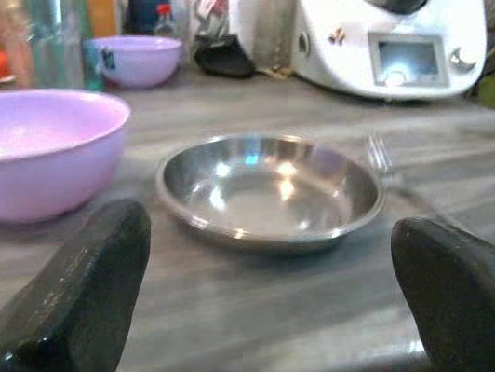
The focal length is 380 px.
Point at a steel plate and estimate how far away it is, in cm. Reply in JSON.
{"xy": [269, 190], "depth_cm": 29.8}
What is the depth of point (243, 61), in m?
0.669
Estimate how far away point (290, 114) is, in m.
0.502
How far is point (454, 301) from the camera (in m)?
0.074
